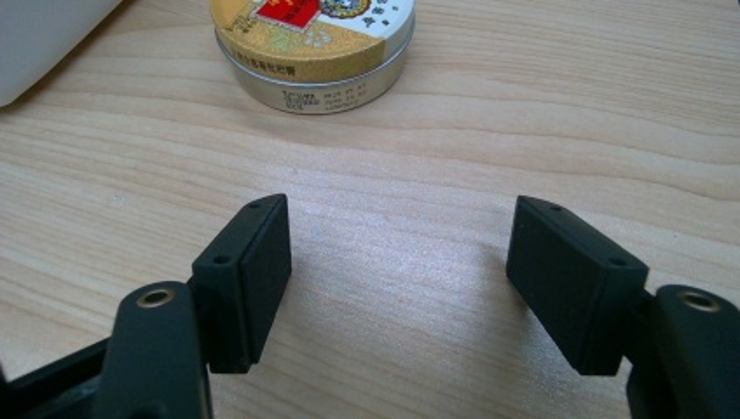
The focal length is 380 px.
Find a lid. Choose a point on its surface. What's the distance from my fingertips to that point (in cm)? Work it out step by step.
Where the fingertips would meet: at (399, 231), depth ≈ 11.2 cm
Lid: at (304, 41), depth ≈ 11.8 cm
Ahead = object depth - fingertip depth = 11.8 - 11.2 = 0.6 cm
Right of the fingertips ≈ -2.9 cm
Down from the fingertips ≈ -5.9 cm
Distance = √(ahead² + right² + down²) = √(0.6² + (-2.9)² + (-5.9)²) = 6.6 cm
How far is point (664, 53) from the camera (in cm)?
15.2
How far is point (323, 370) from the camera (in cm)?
9.4
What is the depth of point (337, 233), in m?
0.113
